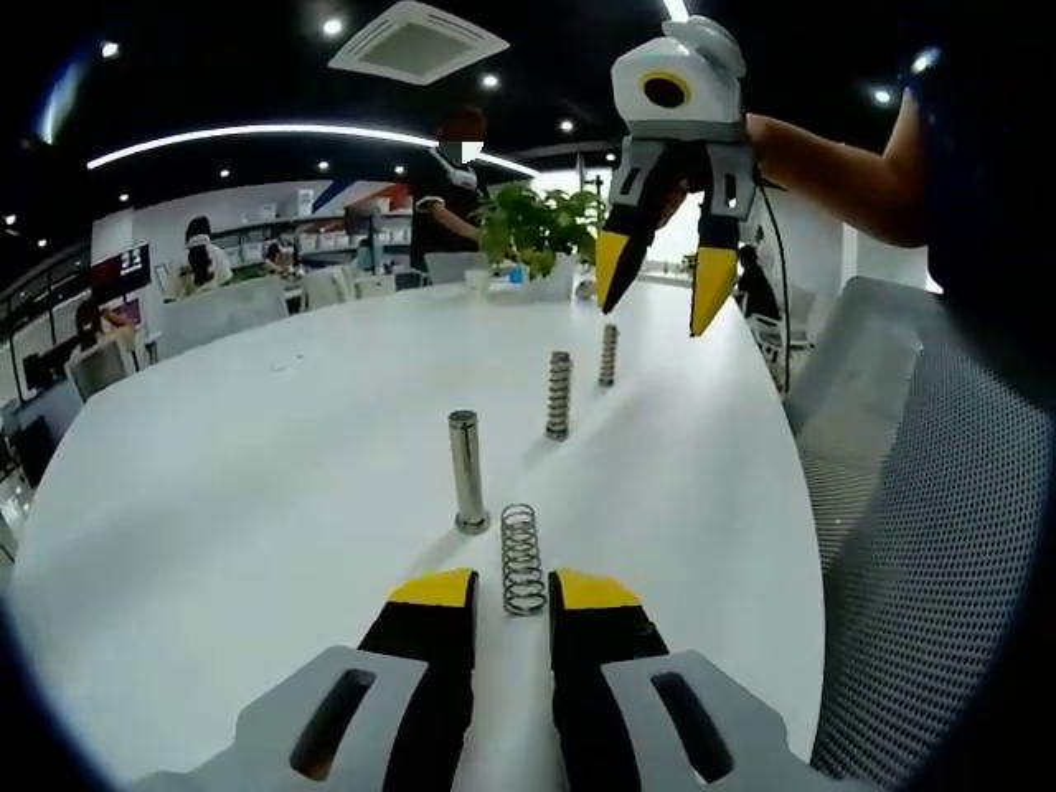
To grasp the loose spring @ (520, 558), the gripper must open about 0.7 inches.
The segment joining the bare upright metal pin @ (464, 472) and the loose spring @ (520, 558) has a length of 1.8 inches.
